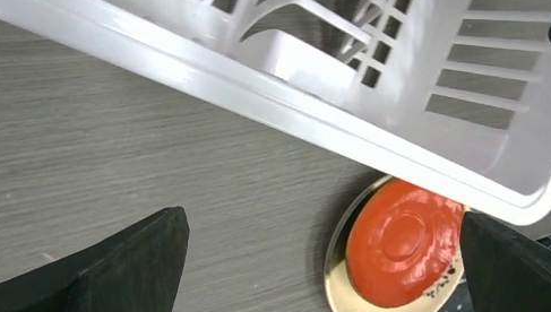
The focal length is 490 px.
Kindly provide the distance between the surface at (66, 227) and the surface at (525, 92). Give it in centimeters. Leave out the unit.
29.3

Of the surface at (428, 129) and the surface at (525, 92), is the latter farther from the camera?
no

The surface at (181, 132) to the surface at (390, 11), how far? Give it in centimeters. Leave out the unit.
17.3

Depth estimate for the surface at (155, 239), please. Give it in centimeters. Leave out the unit.
12.7

Compared with the surface at (390, 11), is the surface at (209, 94) closer to the camera?
yes

What's the camera's distance to the surface at (181, 132)? Give it in centimeters. Leave out the unit.
32.1

